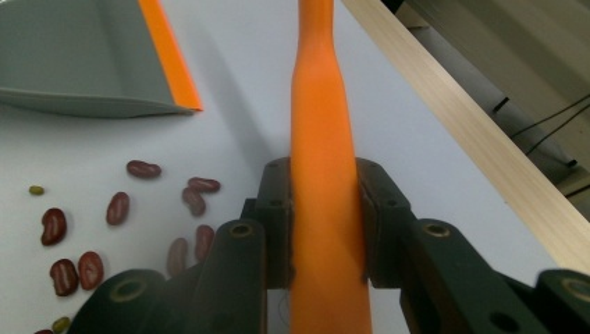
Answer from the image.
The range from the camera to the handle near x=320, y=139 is 91 millimetres.
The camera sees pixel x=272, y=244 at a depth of 76 millimetres.
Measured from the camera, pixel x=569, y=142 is 1011 millimetres away.
